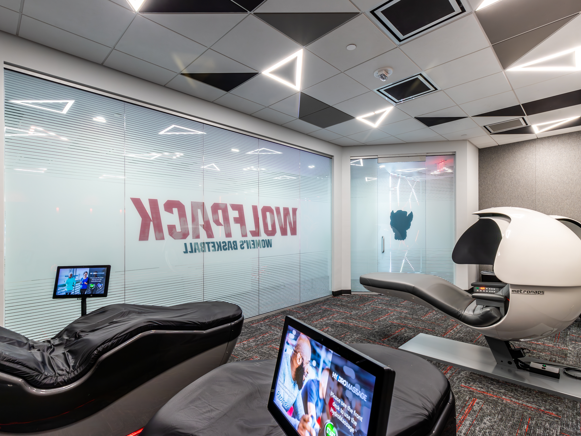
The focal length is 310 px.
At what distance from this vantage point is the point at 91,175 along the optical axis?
114 inches

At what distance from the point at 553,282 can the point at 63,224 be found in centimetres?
391

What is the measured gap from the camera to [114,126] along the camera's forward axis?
305 centimetres

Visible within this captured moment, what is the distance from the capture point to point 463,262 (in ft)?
10.2

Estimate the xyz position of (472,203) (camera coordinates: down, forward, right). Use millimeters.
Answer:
(-275, 5645, 3411)

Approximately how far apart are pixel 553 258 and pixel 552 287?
209 mm

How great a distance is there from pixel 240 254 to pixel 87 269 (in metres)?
1.85

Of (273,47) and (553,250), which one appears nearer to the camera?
(553,250)

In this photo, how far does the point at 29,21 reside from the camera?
2.32 m

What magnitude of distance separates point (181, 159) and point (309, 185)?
230 cm

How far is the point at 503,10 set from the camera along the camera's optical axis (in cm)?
215

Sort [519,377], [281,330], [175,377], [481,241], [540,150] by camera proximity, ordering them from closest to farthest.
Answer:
[175,377] < [519,377] < [481,241] < [281,330] < [540,150]

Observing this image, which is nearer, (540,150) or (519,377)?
(519,377)

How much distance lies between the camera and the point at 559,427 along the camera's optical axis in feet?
5.96

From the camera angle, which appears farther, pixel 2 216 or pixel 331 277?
pixel 331 277

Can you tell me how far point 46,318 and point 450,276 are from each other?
581cm

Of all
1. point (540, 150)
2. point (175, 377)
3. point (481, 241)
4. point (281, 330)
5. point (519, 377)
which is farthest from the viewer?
point (540, 150)

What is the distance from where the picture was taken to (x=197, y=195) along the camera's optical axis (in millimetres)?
3678

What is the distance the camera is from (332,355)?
73 cm

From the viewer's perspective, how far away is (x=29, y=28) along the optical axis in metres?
2.40

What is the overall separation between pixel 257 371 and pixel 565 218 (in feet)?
14.4

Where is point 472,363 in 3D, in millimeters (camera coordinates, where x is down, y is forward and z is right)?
(1256, 2611, 1577)

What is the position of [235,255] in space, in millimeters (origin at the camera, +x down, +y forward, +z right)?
(499, 4048, -721)
